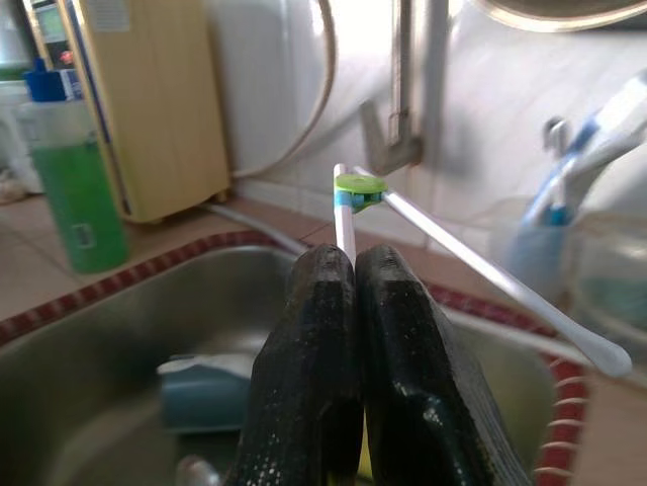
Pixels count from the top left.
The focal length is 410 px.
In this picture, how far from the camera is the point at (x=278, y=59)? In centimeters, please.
48.5 cm
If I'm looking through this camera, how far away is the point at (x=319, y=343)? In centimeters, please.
6.1 cm
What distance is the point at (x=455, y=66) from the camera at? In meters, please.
0.362 m
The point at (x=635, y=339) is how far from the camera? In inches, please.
9.4 in
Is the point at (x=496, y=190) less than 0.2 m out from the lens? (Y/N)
N
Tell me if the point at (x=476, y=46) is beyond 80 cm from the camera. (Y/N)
N
